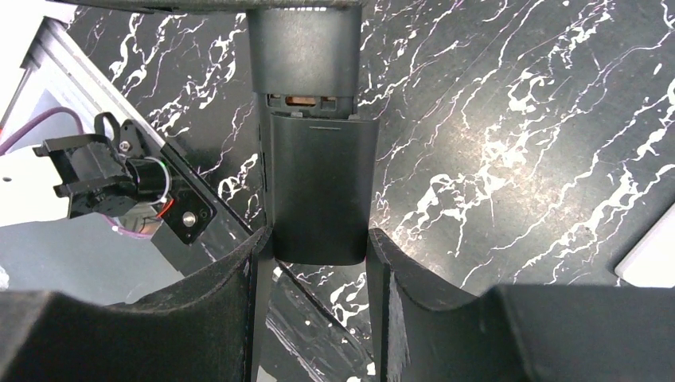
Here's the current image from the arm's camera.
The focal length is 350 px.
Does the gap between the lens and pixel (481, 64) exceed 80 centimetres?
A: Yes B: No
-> B
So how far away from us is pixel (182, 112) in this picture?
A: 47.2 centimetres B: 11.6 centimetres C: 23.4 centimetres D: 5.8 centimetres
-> A
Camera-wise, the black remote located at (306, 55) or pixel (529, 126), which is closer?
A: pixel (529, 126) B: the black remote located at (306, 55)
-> B
